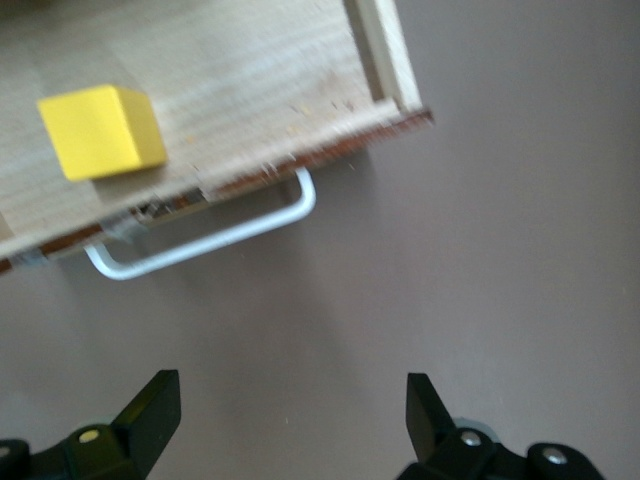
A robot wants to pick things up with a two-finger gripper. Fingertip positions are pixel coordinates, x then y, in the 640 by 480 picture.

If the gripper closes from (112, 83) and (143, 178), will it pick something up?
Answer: Yes

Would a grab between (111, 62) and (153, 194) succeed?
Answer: No

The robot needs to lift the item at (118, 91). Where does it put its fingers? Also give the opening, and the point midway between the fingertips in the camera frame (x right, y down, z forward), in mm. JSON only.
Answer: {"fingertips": [[111, 83], [144, 178]], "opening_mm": 65, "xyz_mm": [-134, -75, 265]}

